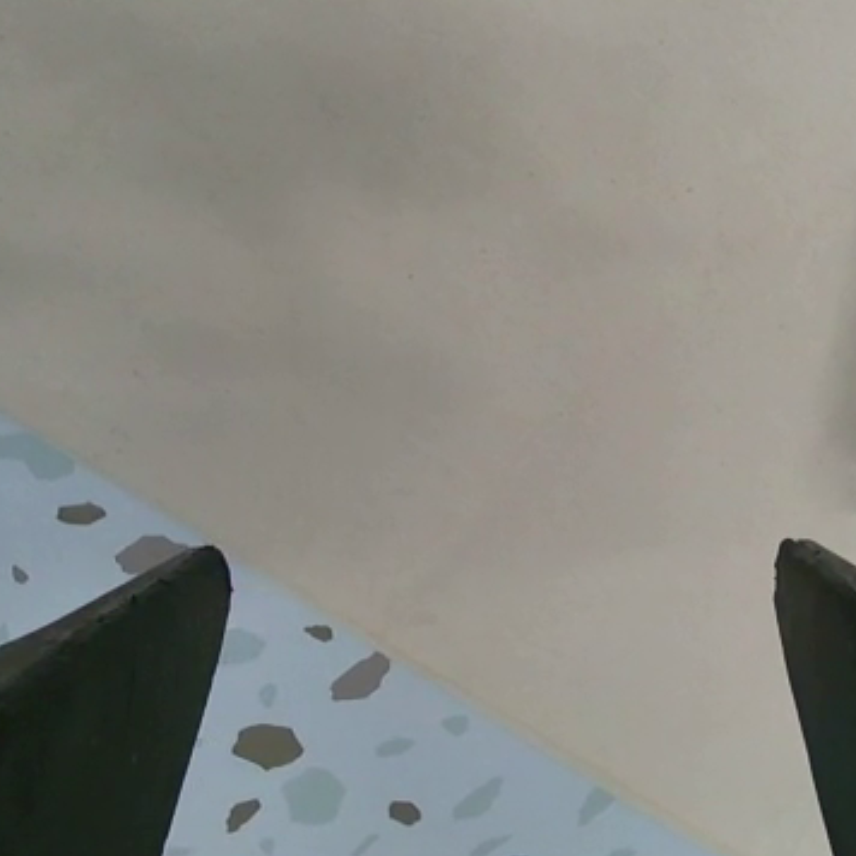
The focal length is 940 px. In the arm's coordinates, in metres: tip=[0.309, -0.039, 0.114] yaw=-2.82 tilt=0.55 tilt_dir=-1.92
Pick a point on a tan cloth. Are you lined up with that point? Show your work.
Tan cloth: pixel (429, 193)
Going straight down, the gripper lands at: (372, 342)
Gap right in the image ≈ 0.016 m
Gap up in the image ≈ 0.036 m
Image right, in the arm's axes = (cos(yaw), sin(yaw)) = (cos(-2.82), sin(-2.82)) = (-0.949, -0.316)
Image up, in the arm's axes = (-sin(yaw), cos(yaw)) = (0.316, -0.949)
Move = gap right × image right + gap up × image up = 0.016 × (-0.949, -0.316) + 0.036 × (0.316, -0.949) = (-0.004, -0.039) m
Goal = tip + move = (0.309, -0.039) + (-0.004, -0.039) = (0.305, -0.078) m
Length of the move = √((-0.004)² + (-0.039)²) = 0.039 m
Lined up (within 0.02 m)? 0.039 ≥ 0.02, so no
